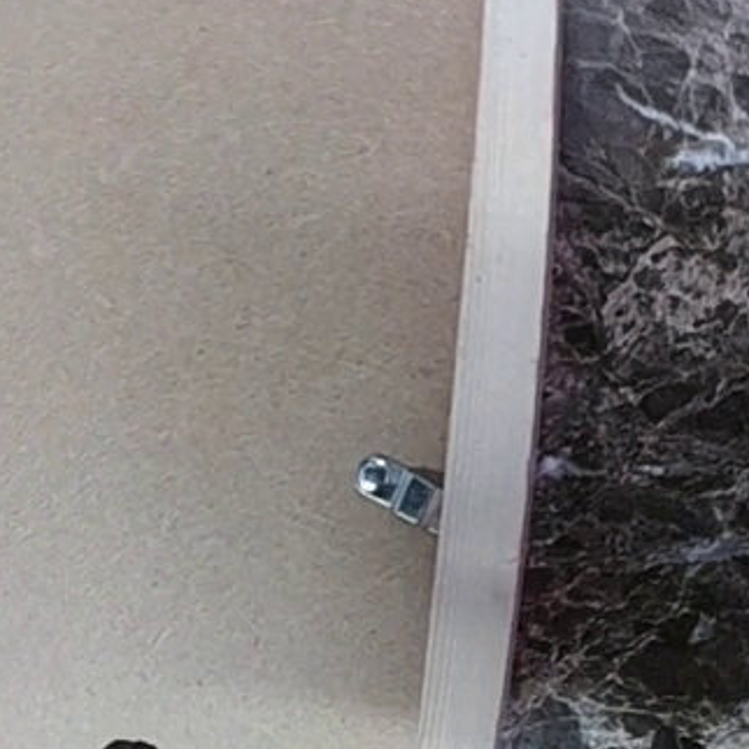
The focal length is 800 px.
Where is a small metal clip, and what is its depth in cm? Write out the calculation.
Location: (410, 494)
Edges: (356, 469), (441, 507)
Span in the image = sqrt((441 - 356)^2 + (507 - 469)^2) = 93 px
True span ≈ 1.7 cm
Distance from the camera = focal length * true span / span in the image = 800 * 1.7 / 93 = 14.6 cm
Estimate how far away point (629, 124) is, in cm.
15.3
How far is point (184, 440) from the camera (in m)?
0.154
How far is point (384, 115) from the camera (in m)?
0.151
